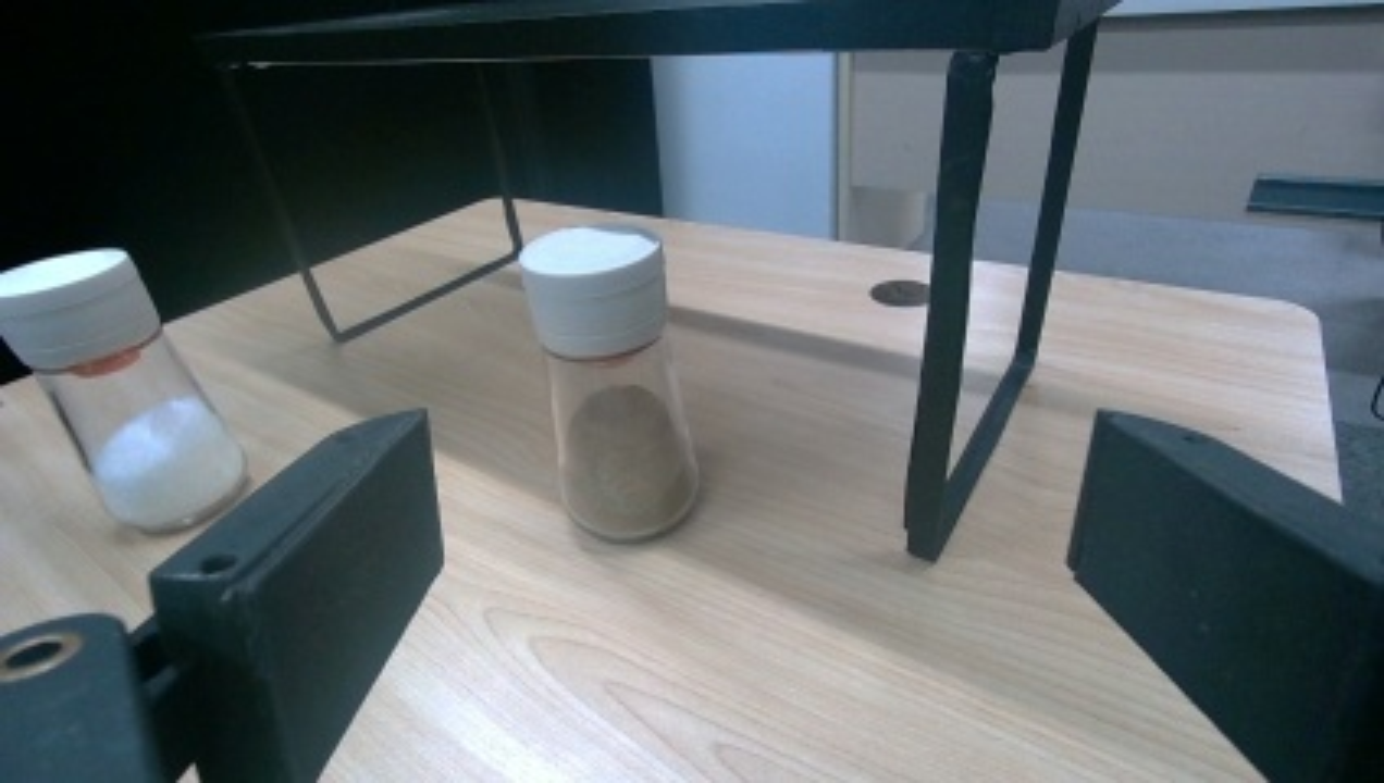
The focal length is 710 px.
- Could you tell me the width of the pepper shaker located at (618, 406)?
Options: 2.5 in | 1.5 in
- 2.5 in
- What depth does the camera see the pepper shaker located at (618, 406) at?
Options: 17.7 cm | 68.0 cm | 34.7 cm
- 34.7 cm
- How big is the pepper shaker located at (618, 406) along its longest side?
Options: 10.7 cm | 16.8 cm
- 16.8 cm
